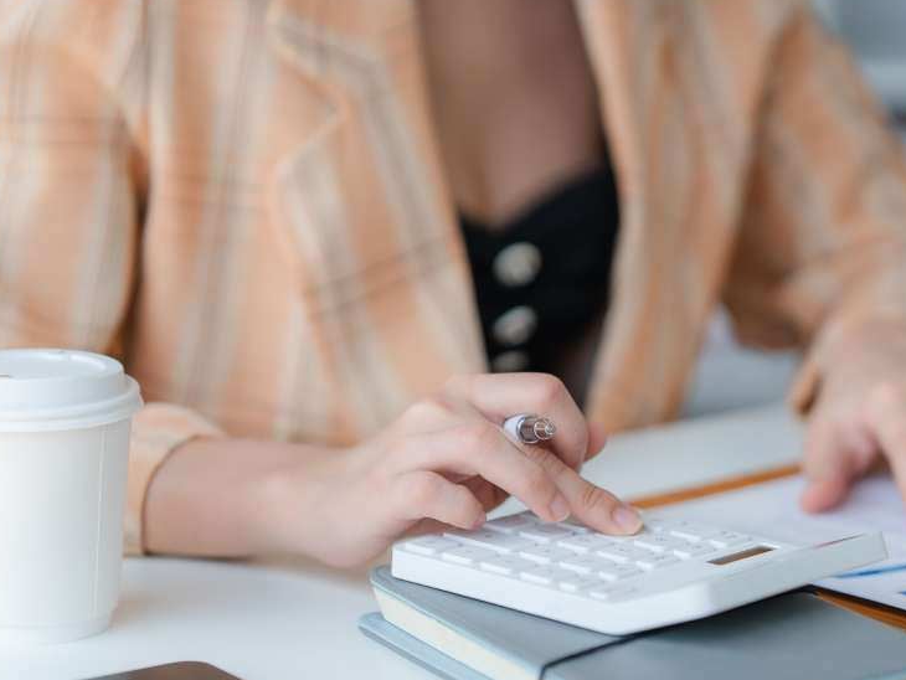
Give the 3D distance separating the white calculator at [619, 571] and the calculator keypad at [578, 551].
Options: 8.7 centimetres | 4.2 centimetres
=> 4.2 centimetres
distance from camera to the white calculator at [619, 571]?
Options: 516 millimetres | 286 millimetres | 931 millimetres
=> 931 millimetres
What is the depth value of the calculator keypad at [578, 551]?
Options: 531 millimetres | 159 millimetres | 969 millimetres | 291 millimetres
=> 969 millimetres
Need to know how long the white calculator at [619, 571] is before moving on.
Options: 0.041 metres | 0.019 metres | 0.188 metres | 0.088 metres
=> 0.188 metres
